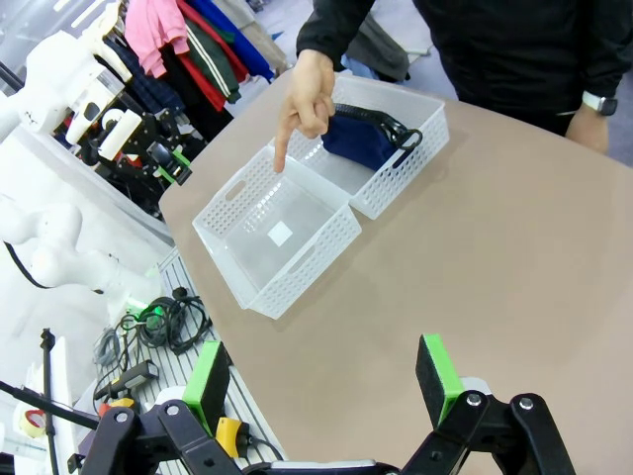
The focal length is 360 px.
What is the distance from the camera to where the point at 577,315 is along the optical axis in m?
0.321

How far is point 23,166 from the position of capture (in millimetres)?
1327

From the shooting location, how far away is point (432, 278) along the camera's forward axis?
0.446 m

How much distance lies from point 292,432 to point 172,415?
394 millimetres

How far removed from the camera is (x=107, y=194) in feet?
6.570

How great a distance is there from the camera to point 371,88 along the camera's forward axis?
623 millimetres

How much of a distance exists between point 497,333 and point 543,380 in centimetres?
7.8

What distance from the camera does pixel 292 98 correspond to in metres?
0.465

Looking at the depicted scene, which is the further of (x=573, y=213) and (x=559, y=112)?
(x=559, y=112)

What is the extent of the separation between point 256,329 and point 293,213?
221 mm

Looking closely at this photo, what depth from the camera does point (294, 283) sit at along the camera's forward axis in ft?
1.694

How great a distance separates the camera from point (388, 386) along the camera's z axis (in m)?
0.401

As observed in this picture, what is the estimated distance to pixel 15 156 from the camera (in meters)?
1.278

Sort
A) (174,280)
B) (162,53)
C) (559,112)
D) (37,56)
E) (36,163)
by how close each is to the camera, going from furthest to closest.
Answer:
(162,53)
(36,163)
(174,280)
(559,112)
(37,56)

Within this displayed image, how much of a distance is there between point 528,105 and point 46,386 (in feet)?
5.085

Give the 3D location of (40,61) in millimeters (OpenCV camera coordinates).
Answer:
(-423, -278, 375)

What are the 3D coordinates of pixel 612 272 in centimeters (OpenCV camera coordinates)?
(34.4, 3.3, 31.5)

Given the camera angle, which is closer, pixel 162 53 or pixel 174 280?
pixel 174 280

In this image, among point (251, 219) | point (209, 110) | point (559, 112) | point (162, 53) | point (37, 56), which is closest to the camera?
point (37, 56)

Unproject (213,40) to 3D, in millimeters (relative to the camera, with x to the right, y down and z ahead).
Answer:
(-563, -1106, 1672)

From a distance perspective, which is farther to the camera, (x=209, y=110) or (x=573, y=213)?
(x=209, y=110)

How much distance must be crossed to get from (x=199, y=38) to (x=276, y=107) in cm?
112.9

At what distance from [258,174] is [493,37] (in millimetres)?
509
